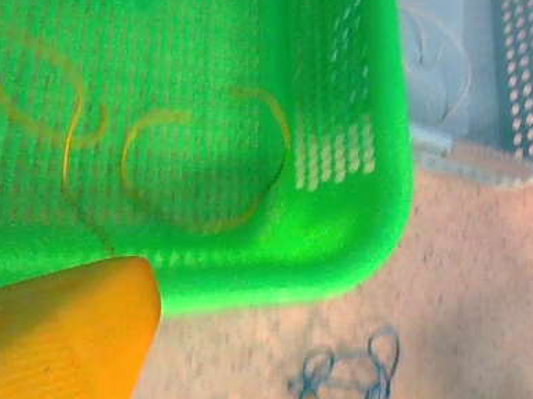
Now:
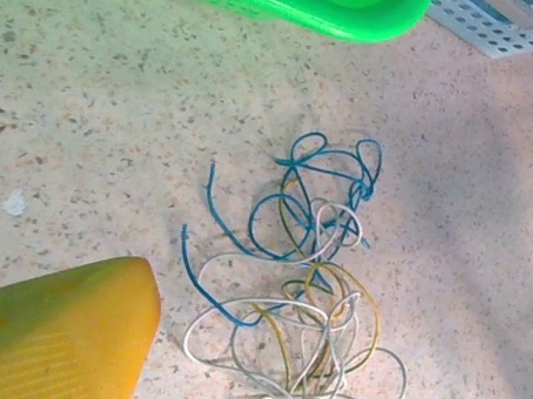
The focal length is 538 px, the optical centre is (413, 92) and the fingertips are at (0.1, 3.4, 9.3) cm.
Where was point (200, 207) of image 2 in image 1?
out of view
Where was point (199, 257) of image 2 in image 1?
out of view
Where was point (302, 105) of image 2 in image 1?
[309, 312]
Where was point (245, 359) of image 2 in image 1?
out of view
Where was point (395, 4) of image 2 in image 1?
[373, 233]
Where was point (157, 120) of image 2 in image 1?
[165, 382]
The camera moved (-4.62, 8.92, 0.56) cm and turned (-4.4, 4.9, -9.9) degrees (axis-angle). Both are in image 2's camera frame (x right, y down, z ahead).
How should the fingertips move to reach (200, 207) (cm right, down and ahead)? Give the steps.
In image 1: out of view, so can't triangulate
Estimated depth ≈ 27.2 cm
Right of the camera = (x - centre x) × depth / focal length = (200 - 413) × 27.2 / 538 = -10.8 cm
Down from the camera = (y - centre y) × depth / focal length = (207 - 92) × 27.2 / 538 = 5.8 cm
From the fingertips = (right, down, depth) - fingertips = (-10.8, 5.8, 27.2) - (0.1, 3.4, 9.3) = (-10.9, 2.4, 17.9) cm
Would closing now pinch that exact spot? no
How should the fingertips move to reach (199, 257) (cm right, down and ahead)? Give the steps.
In image 1: out of view, so can't triangulate
Estimated depth ≈ 26.7 cm
Right of the camera = (x - centre x) × depth / focal length = (199 - 413) × 26.7 / 538 = -10.6 cm
Down from the camera = (y - centre y) × depth / focal length = (257 - 92) × 26.7 / 538 = 8.2 cm
From the fingertips = (right, down, depth) - fingertips = (-10.6, 8.2, 26.7) - (0.1, 3.4, 9.3) = (-10.7, 4.8, 17.4) cm
Would closing now pinch that exact spot? no
